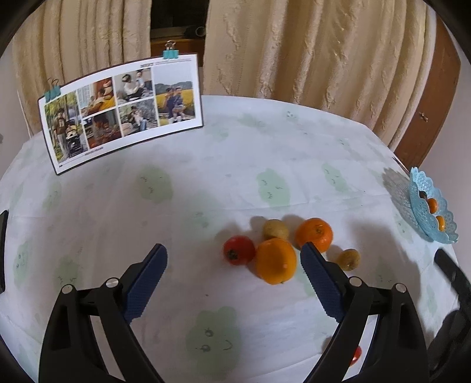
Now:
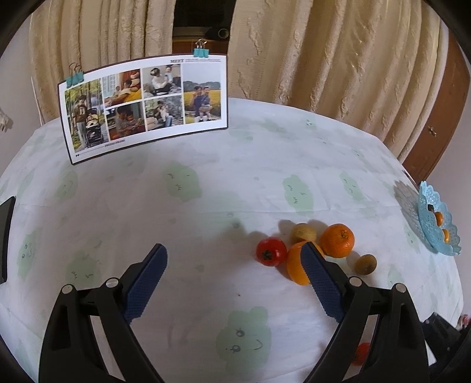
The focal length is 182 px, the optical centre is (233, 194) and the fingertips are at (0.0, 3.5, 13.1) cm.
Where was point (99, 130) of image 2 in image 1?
[78, 140]
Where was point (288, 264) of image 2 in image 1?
[257, 263]
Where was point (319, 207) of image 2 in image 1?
[296, 200]
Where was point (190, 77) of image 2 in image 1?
[161, 79]
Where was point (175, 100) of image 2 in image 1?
[148, 104]
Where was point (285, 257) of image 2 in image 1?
[254, 256]
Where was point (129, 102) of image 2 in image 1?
[104, 111]
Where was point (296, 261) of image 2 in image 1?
[266, 259]
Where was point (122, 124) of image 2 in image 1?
[99, 132]
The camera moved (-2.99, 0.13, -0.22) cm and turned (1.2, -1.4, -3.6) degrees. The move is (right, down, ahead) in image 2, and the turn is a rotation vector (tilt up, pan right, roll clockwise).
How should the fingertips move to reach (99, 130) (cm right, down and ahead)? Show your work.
In image 1: (78, 140)
Lens distortion: too large to triangulate
Estimated depth ~ 21.4 cm
Right of the camera ~ -21.2 cm
Down from the camera ~ -10.1 cm
Offset = (right, down, depth) - fingertips = (-21.2, -10.1, 21.4) - (0.0, 3.5, 13.1) = (-21.2, -13.6, 8.3) cm
Would closing now pinch that exact spot? no
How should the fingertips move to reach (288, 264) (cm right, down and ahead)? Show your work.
In image 1: (257, 263)
Lens distortion: too large to triangulate
Estimated depth ~ 14.9 cm
Right of the camera ~ 4.8 cm
Down from the camera ~ 6.2 cm
Offset = (right, down, depth) - fingertips = (4.8, 6.2, 14.9) - (0.0, 3.5, 13.1) = (4.8, 2.7, 1.8) cm
Would closing now pinch that exact spot? no
